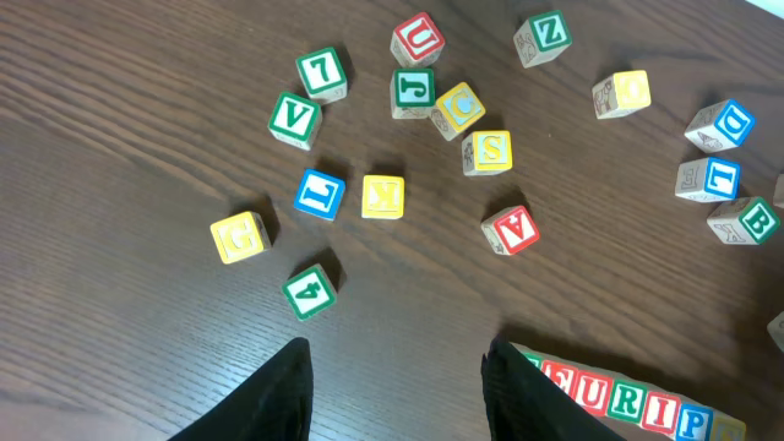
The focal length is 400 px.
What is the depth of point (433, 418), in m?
0.321
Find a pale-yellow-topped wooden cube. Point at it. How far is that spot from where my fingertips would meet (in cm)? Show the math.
Where the fingertips would meet: at (390, 361), depth ≈ 9.5 cm
Pale-yellow-topped wooden cube: at (458, 110), depth ≈ 30.3 cm
Ahead = object depth - fingertip depth = 30.3 - 9.5 = 20.8 cm
Right of the fingertips ≈ 5.0 cm
Down from the fingertips ≈ -11.7 cm
Straight-line distance = √(ahead² + right² + down²) = √(20.8² + 5.0² + (-11.7)²) = 24.4 cm
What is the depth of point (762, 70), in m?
0.369
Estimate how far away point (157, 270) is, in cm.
30.3
